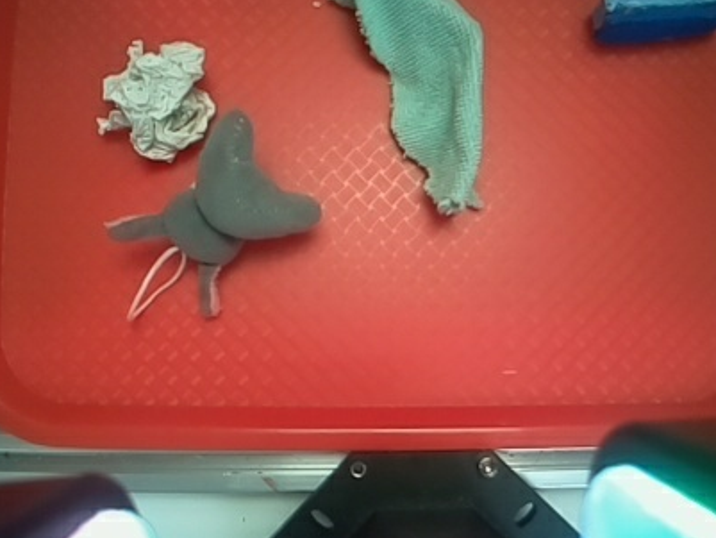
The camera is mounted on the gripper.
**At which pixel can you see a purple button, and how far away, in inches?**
I can't tell, because I don't see any purple button.

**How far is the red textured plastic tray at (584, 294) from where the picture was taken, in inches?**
11.1in.

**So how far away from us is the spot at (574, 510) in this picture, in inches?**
10.7in.

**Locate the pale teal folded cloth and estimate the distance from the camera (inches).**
(424, 63), 10.9in

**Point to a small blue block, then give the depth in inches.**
(661, 11), 10.8in

